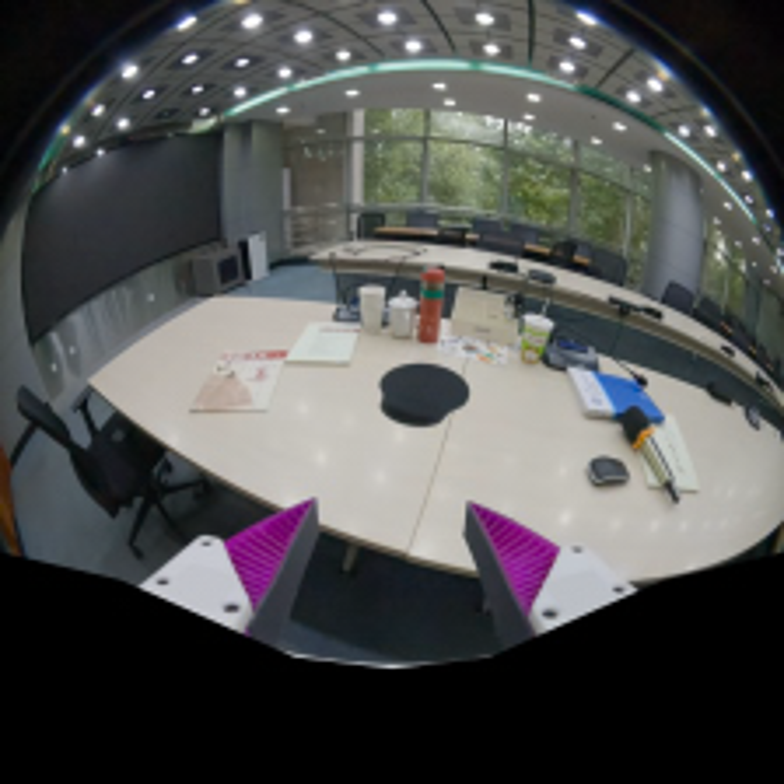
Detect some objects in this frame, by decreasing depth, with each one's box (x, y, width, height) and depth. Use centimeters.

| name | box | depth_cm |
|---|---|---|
| black office chair | [357, 214, 28, 24] | 412.6 |
| black office chair | [511, 224, 28, 21] | 410.6 |
| black office chair | [406, 210, 32, 18] | 401.1 |
| black office chair | [438, 228, 31, 20] | 282.7 |
| black office chair | [476, 231, 49, 28] | 254.7 |
| black office chair | [588, 248, 38, 39] | 247.6 |
| white notebook | [287, 322, 73, 42] | 91.1 |
| white cup | [360, 287, 25, 45] | 89.7 |
| white cup | [388, 290, 28, 50] | 88.5 |
| red thermos bottle | [416, 270, 28, 73] | 84.2 |
| green white paper cup | [522, 315, 31, 49] | 76.3 |
| magazine | [192, 350, 95, 63] | 74.4 |
| black round mat | [382, 364, 87, 63] | 70.8 |
| blue book | [567, 368, 98, 56] | 69.2 |

